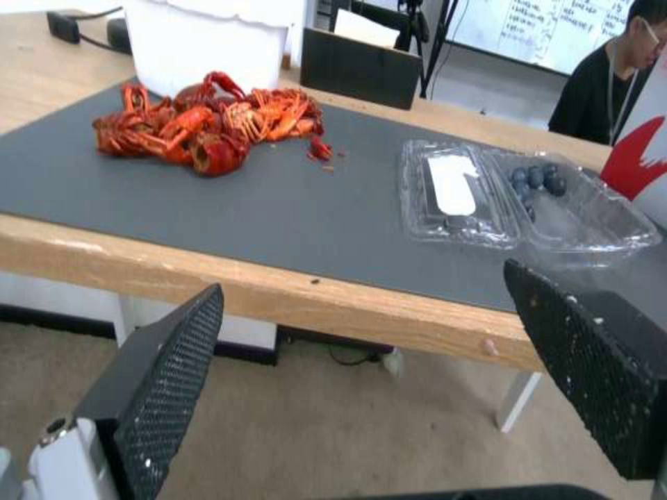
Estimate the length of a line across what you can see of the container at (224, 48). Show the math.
Real size ≈ 18.5 cm
Edges: (132, 48), (283, 48)
Apparent size = 283 - 132 = 151 px
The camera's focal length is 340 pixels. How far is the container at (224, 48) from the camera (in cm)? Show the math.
Depth = focal length · real size / apparent size = 340 · 18.5 / 151 = 41.7 cm
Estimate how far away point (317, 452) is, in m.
0.989
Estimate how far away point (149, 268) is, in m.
0.209
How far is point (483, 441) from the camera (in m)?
1.128
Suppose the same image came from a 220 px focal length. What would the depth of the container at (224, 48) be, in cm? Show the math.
Depth = focal length · real size / apparent size = 220 · 18.5 / 151 = 27.0 cm
